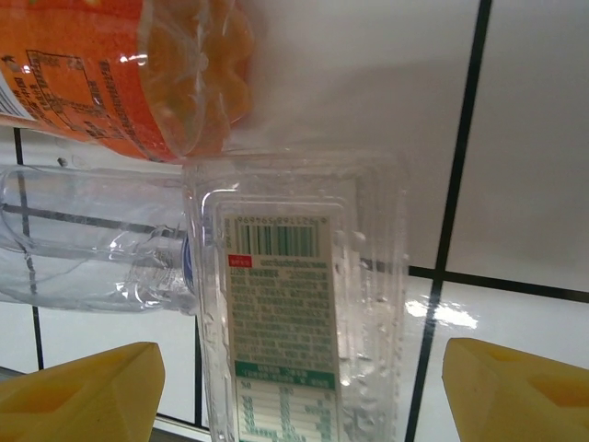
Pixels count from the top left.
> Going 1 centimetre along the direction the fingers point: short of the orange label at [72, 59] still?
yes
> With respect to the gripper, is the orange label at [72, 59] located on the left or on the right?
left
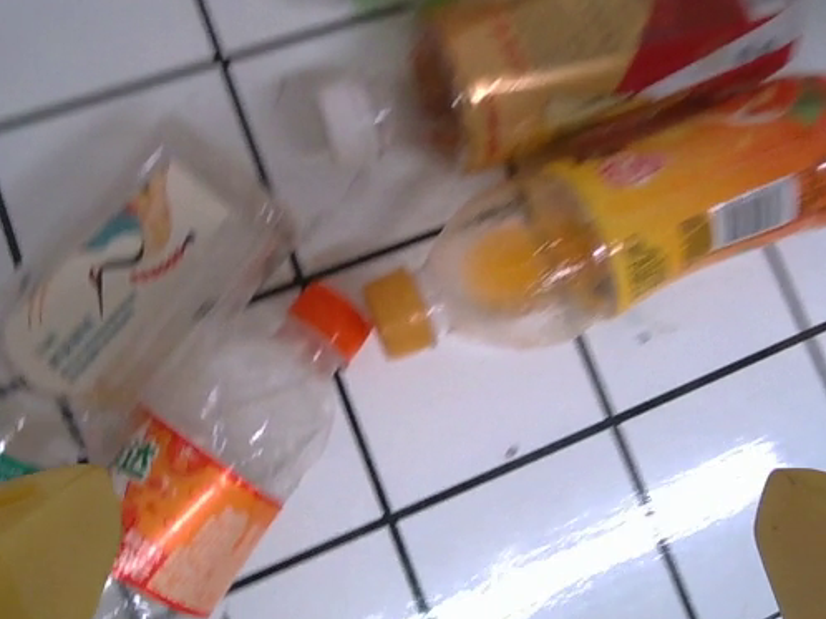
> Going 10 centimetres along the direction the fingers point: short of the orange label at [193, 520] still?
no
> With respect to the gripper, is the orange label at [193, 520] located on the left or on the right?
left
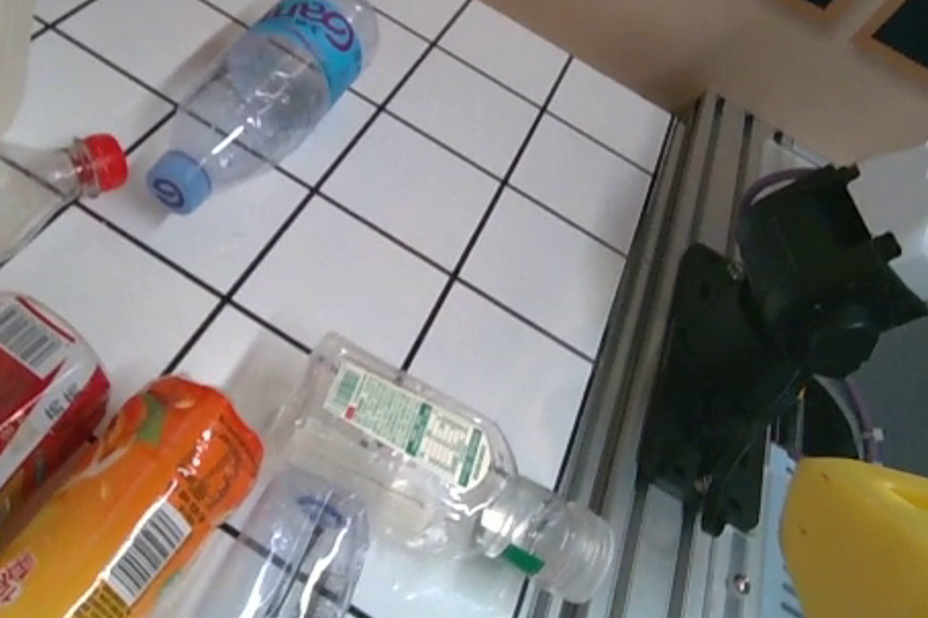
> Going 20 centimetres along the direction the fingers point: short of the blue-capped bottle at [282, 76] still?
yes
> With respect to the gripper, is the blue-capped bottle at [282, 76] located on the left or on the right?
left
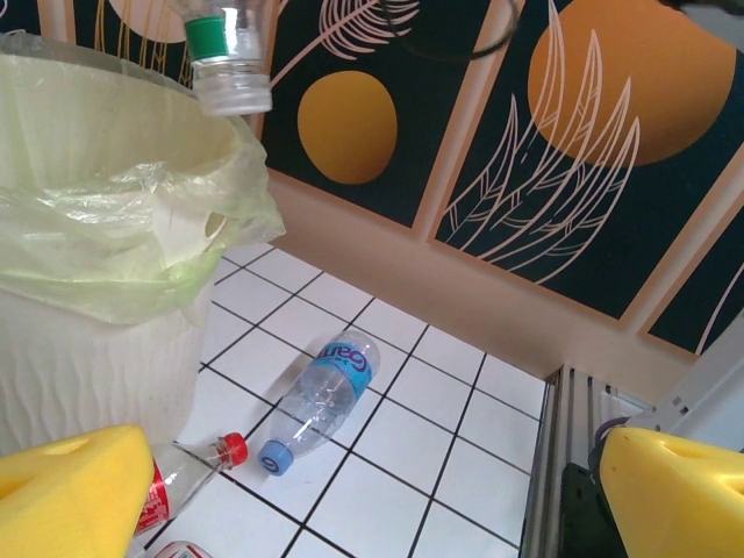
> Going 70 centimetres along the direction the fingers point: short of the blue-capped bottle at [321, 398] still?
no
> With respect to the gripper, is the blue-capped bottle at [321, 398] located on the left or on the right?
left
